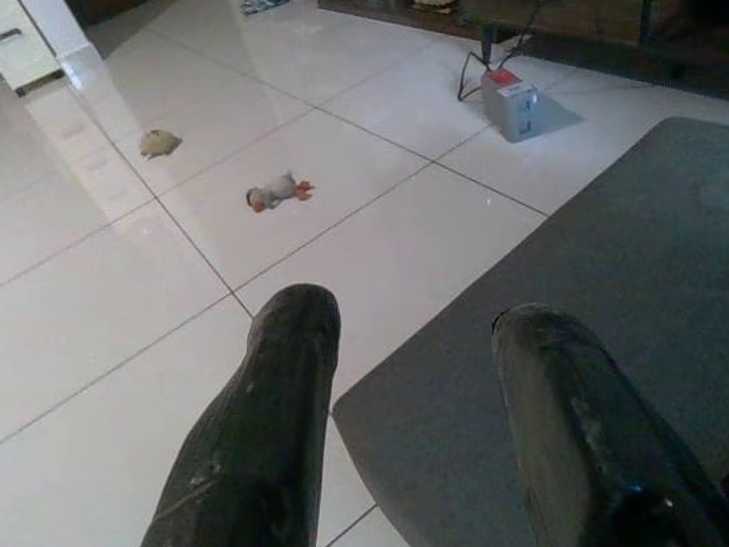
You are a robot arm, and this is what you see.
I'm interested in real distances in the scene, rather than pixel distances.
Straight-line distance, the point at (x=474, y=542) to the point at (x=596, y=235): 11 inches.
Straight-line distance, the point at (x=639, y=158) to the point at (x=283, y=171): 39 inches.
Straight-line distance, the point at (x=417, y=414) to the point at (x=649, y=205): 11 inches.
Checking the point at (x=442, y=340) against the point at (x=474, y=542), the farther from the camera turns out to be the point at (x=442, y=340).
The distance from the camera to the point at (x=596, y=235) is 18 inches.
Measured from the camera, the closer of the point at (x=283, y=171) and the point at (x=639, y=158) is the point at (x=639, y=158).
The nearer to the camera, of the point at (x=417, y=414) and the point at (x=649, y=205), is the point at (x=417, y=414).
